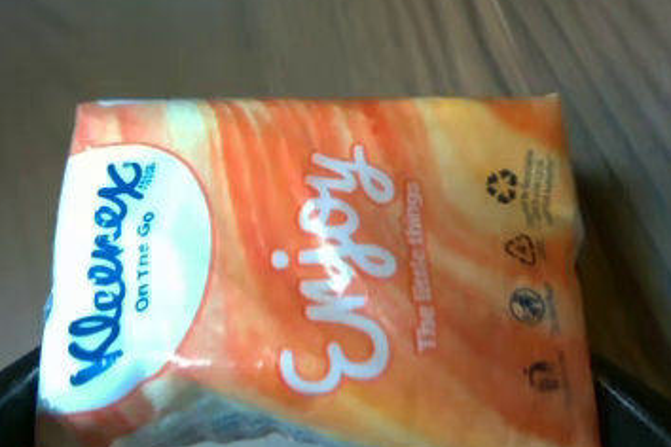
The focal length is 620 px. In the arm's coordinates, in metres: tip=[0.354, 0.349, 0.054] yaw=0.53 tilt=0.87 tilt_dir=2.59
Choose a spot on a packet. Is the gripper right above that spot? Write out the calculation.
Packet: at (315, 288)
Where the gripper would land: (311, 369)
Gap right in the picture ≈ 0.011 m
Gap up in the picture ≈ 0.010 m
Picture right, in the arm's axes = (cos(yaw), sin(yaw)) = (cos(0.53), sin(0.53)) = (0.863, 0.506)
Picture up, in the arm's axes = (-sin(yaw), cos(yaw)) = (-0.506, 0.863)
Move = gap right * picture right + gap up * picture up = 0.011 * (0.863, 0.506) + 0.010 * (-0.506, 0.863) = (0.004, 0.014) m
Goal = tip + move = (0.354, 0.349) + (0.004, 0.014) = (0.358, 0.363) m
Length of the move = sqrt(0.004^2 + 0.014^2) = 0.015 m
Lined up (within 0.02 m)? 0.015 < 0.02, so yes
